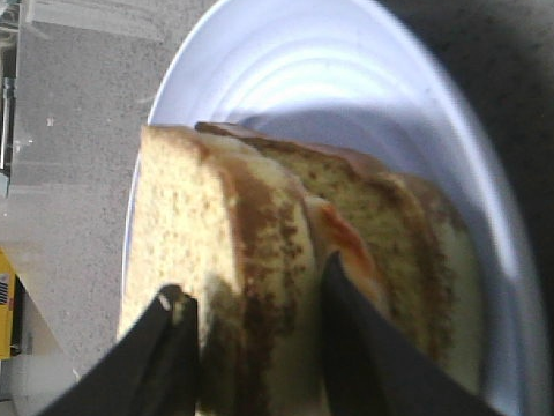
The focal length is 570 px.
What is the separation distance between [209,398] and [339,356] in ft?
0.084

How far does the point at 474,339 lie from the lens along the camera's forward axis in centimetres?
12.8

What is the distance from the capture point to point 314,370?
103 millimetres

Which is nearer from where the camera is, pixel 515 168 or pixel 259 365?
pixel 259 365

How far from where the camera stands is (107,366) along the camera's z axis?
3.28 inches

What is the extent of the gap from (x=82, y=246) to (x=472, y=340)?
0.380 metres

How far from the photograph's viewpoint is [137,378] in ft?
0.262

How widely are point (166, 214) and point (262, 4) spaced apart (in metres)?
0.081

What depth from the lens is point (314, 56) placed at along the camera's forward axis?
0.184m

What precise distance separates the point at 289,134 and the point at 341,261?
10.2 centimetres

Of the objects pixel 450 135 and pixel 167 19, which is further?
pixel 167 19

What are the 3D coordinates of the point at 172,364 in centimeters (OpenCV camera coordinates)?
(-1.6, 2.4, 8.8)

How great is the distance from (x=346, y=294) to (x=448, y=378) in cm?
2.6

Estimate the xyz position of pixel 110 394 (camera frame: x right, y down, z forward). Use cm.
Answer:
(-2.2, 2.4, 7.6)

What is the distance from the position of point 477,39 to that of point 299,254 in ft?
0.257

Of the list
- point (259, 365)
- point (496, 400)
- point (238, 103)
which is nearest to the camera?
point (259, 365)

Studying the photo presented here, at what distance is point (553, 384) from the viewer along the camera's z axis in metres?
0.128

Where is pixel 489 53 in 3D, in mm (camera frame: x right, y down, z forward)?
(52, -38, 141)

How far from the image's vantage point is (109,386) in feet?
0.256

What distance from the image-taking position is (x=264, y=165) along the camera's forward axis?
0.115 meters

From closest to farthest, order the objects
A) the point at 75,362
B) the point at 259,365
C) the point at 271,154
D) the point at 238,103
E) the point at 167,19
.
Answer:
the point at 259,365
the point at 271,154
the point at 238,103
the point at 167,19
the point at 75,362

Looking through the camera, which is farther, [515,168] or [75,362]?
[75,362]

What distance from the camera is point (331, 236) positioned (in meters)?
0.122
